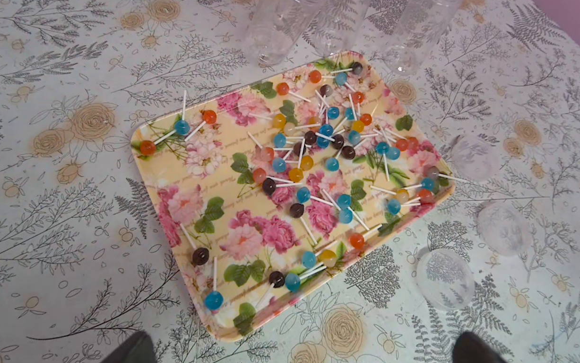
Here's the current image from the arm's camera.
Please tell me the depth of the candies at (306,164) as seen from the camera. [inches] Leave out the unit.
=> 12.9
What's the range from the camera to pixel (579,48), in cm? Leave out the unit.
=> 49.7
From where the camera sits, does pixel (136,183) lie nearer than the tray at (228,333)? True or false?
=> false
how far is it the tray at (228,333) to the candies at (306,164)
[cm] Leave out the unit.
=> 16.0
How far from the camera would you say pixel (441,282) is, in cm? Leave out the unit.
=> 31.4
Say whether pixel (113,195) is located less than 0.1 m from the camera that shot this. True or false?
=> false
